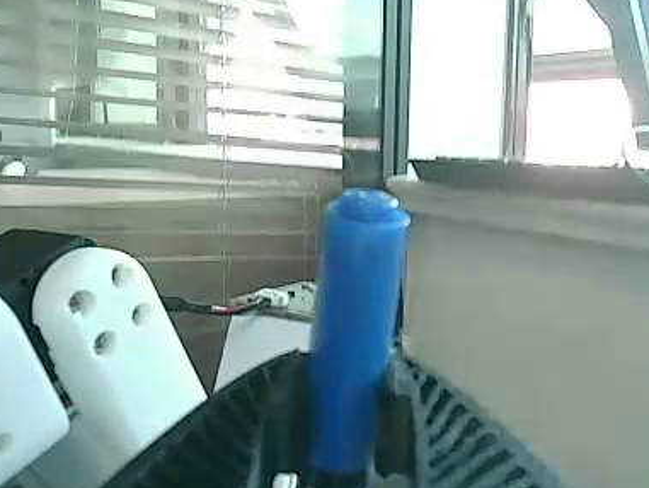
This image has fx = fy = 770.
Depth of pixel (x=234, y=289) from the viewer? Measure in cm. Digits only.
76.2
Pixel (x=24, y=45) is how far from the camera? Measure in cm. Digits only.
64.5
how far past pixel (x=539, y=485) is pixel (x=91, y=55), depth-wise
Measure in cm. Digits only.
58.0
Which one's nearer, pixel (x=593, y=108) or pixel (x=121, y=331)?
pixel (x=121, y=331)
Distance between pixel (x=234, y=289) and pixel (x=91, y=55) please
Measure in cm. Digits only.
24.9
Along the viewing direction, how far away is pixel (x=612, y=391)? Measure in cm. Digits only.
58.5
